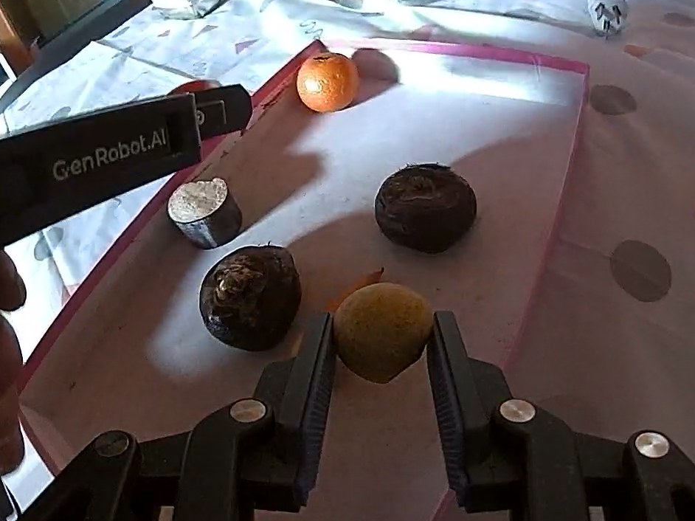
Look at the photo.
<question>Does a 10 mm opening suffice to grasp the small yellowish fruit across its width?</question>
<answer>nope</answer>
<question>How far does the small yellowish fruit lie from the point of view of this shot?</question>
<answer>111 mm</answer>
